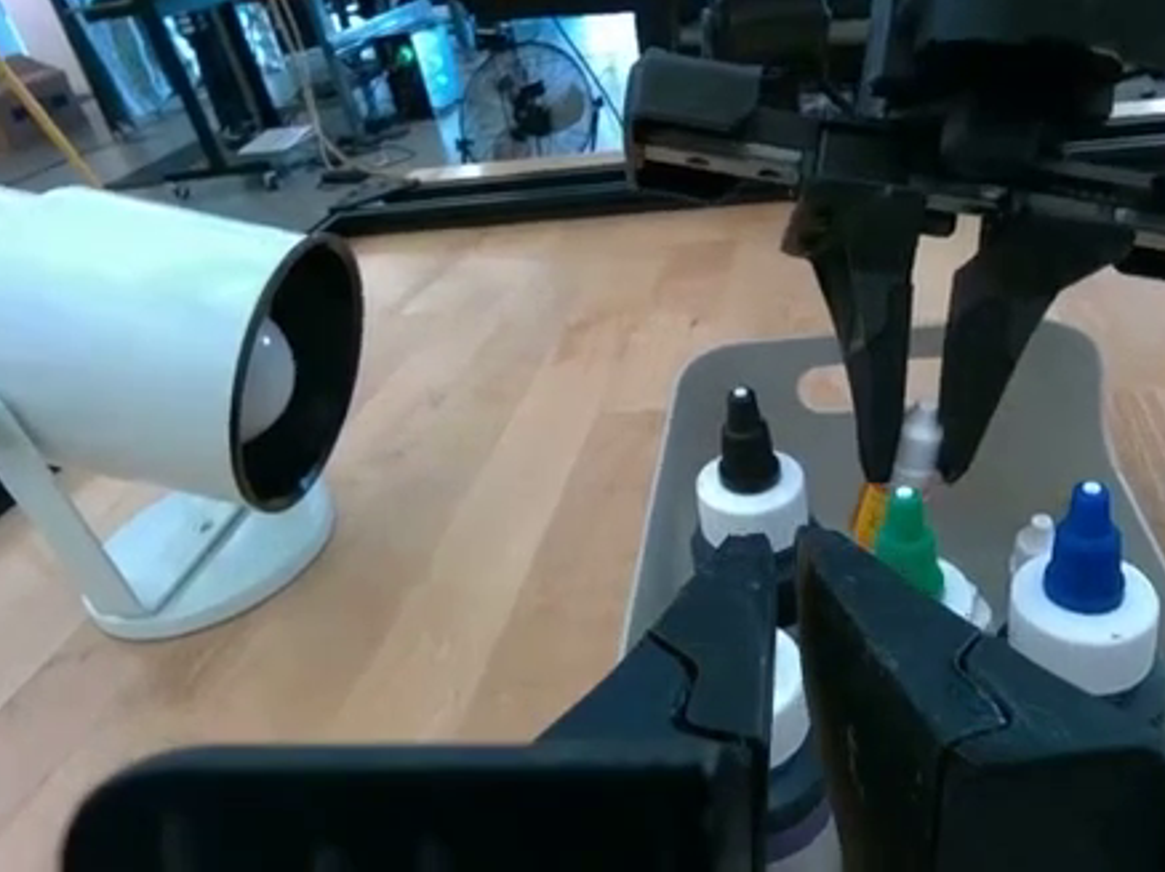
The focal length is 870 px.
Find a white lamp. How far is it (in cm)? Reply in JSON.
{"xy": [115, 334], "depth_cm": 27.9}
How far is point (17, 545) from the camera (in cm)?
41.4
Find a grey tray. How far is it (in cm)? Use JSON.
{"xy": [1046, 444], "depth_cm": 31.6}
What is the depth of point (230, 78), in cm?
409.2
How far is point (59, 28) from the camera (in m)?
4.257
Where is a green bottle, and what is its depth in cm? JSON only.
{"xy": [905, 534], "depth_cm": 17.6}
